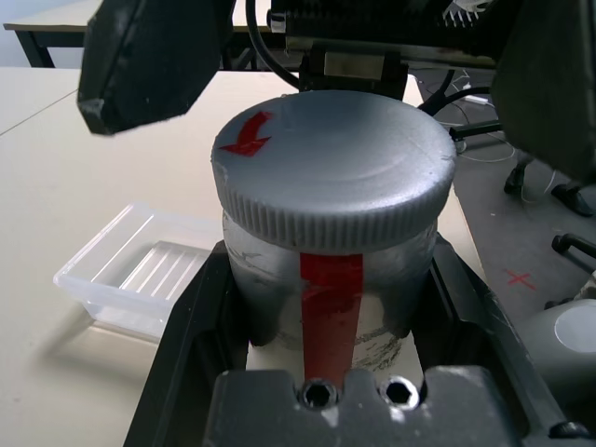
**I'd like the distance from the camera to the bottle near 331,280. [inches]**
Approx. 2.9 inches

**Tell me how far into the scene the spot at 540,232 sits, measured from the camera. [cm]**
Approx. 147.8 centimeters

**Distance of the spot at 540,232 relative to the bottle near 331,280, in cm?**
Approx. 170.2 centimeters

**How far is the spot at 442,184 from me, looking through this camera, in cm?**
Approx. 7.1 centimeters

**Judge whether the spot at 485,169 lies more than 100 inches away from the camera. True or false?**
False

